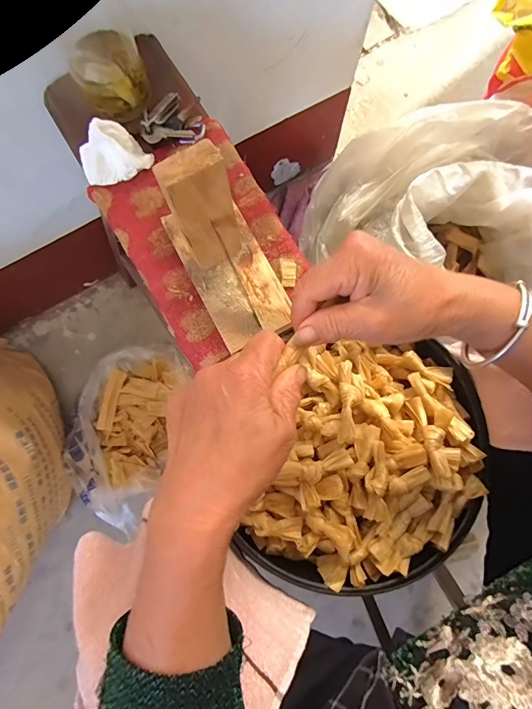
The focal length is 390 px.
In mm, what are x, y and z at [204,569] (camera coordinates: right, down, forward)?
(-33, 115, 209)

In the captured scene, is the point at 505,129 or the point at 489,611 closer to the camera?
the point at 489,611

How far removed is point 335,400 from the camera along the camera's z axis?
415mm

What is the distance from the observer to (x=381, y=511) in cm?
36.9

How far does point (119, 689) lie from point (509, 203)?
0.682 m

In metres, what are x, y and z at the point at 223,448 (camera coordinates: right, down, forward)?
(-0.023, 0.052, 0.217)

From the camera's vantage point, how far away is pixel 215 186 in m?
0.270

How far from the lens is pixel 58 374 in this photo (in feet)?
2.665

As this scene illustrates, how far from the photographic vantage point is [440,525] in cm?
39.3

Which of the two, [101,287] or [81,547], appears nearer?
[81,547]

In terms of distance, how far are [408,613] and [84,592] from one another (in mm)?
646

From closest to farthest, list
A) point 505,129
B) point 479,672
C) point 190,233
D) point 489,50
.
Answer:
point 479,672 < point 190,233 < point 505,129 < point 489,50

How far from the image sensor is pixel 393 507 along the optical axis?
383 mm

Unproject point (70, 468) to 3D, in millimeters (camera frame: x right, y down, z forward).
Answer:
(-338, 197, 678)

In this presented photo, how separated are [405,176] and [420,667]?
637 millimetres

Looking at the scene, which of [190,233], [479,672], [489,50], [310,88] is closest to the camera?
[479,672]

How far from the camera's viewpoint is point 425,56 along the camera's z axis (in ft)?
3.171

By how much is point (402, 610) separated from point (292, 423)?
717 mm

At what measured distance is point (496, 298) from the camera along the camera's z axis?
24.2cm

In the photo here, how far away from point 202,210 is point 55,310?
0.678 m

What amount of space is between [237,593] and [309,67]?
718mm

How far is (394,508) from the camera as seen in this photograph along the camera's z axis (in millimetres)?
383

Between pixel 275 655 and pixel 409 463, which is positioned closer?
pixel 275 655
